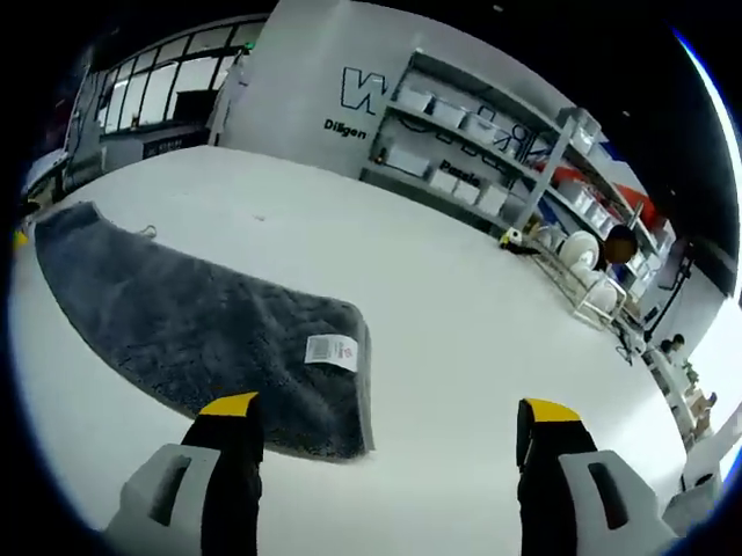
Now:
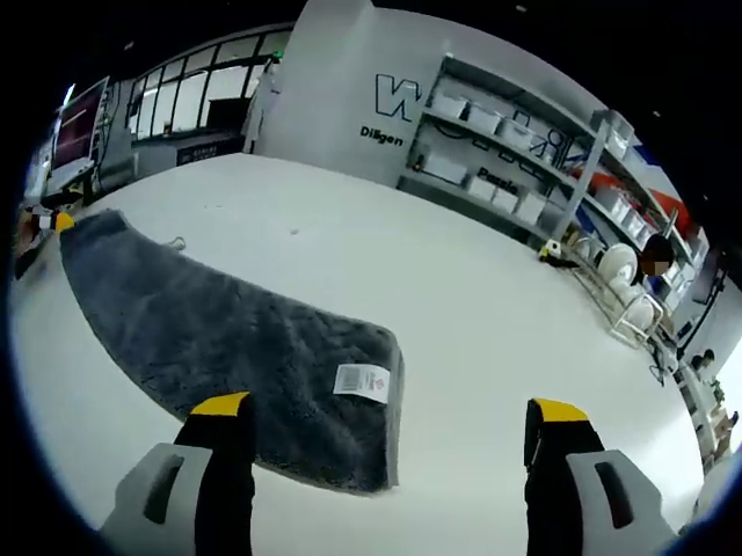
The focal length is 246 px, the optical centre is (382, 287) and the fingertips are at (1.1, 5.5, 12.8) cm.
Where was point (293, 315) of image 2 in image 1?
[263, 294]
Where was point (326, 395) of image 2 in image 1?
[298, 364]
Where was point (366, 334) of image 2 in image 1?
[332, 308]
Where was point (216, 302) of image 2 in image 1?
[188, 285]
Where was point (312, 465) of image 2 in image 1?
[289, 433]
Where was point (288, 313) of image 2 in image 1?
[257, 291]
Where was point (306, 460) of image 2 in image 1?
[283, 429]
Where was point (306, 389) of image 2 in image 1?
[279, 360]
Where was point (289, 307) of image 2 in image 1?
[258, 286]
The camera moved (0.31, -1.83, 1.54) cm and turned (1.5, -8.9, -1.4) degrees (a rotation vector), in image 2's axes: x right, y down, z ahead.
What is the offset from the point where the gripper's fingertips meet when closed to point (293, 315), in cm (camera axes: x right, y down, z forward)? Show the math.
Same point in image 1: (263, 294)
Lens distortion: too large to triangulate
Depth ≈ 24.5 cm
Right of the camera ≈ -9.3 cm
Down from the camera ≈ 2.9 cm
Offset = (right, down, depth) - fingertips = (-9.3, 2.9, 24.5) - (1.1, 5.5, 12.8) = (-10.4, -2.6, 11.7) cm
If I closed now, would that point be between the fingertips? no
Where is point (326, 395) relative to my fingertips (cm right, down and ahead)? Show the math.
Same point in image 1: (298, 364)
Lens distortion: too large to triangulate
Depth ≈ 18.2 cm
Right of the camera ≈ -4.5 cm
Down from the camera ≈ 8.7 cm
Offset = (right, down, depth) - fingertips = (-4.5, 8.7, 18.2) - (1.1, 5.5, 12.8) = (-5.6, 3.2, 5.4) cm
If I closed now, would that point be between the fingertips? no
